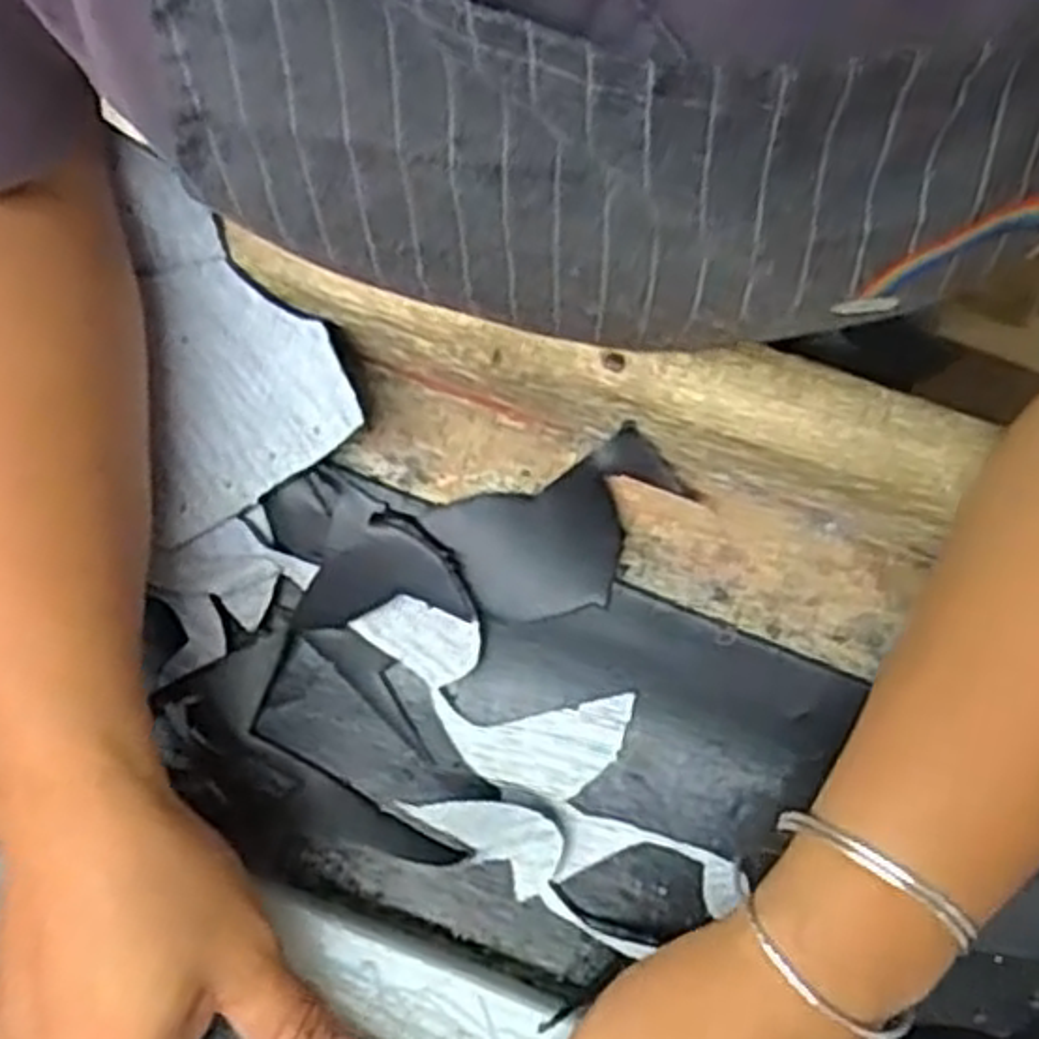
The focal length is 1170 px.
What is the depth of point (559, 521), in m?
0.415
